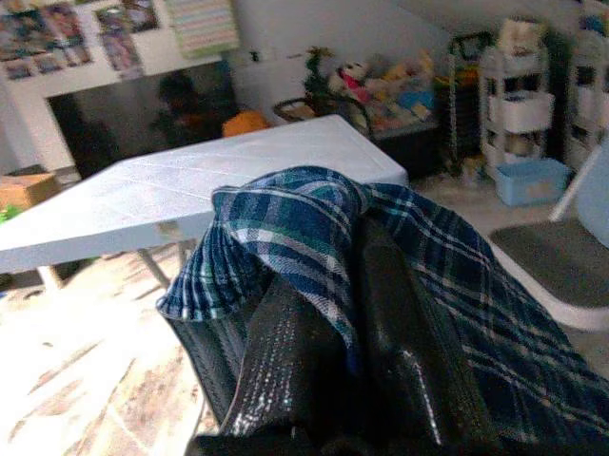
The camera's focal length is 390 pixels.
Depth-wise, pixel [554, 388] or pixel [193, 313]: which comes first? Pixel [193, 313]
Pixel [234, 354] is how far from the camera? 9.6 centimetres
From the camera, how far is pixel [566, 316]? 72.8 centimetres
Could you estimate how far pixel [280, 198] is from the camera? 7.7 centimetres
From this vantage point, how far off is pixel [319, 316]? 6.1 centimetres
